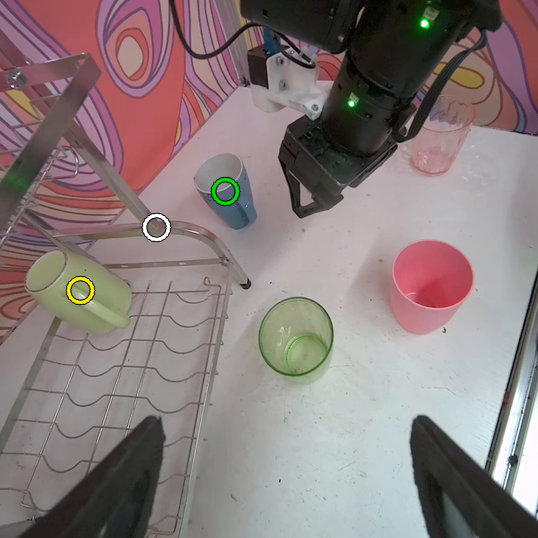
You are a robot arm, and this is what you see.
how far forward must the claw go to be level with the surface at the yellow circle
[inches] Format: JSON {"answer_in": 10.0}
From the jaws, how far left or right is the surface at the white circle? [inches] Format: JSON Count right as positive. {"right_in": -6.0}
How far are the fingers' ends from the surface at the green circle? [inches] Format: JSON {"answer_in": 15.6}
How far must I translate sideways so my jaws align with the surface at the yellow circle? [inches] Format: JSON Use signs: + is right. {"right_in": -9.7}
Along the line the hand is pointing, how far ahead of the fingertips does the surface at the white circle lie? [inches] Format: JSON {"answer_in": 11.2}
